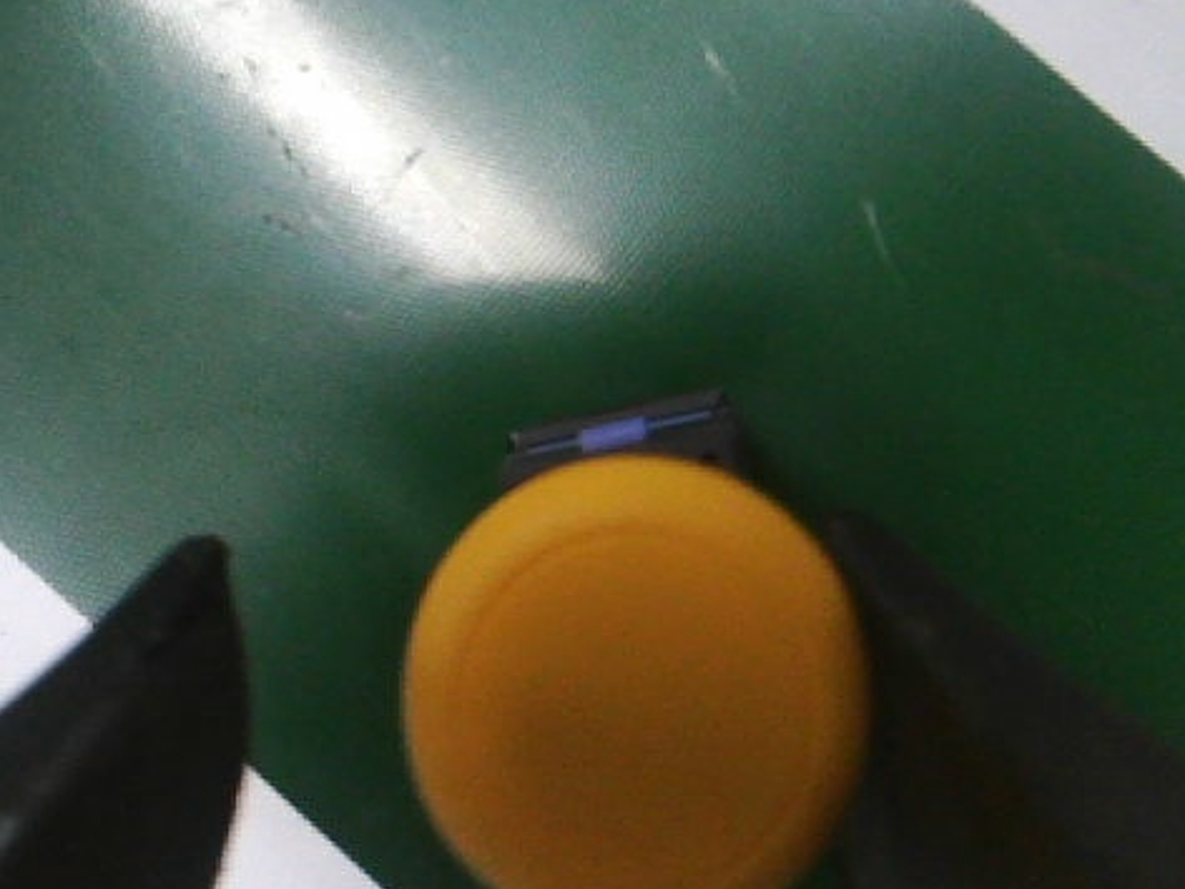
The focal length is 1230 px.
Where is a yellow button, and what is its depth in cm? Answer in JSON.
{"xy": [638, 679], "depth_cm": 9.7}
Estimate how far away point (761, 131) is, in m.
0.175
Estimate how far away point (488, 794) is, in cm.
9.7
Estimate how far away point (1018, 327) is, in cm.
17.2
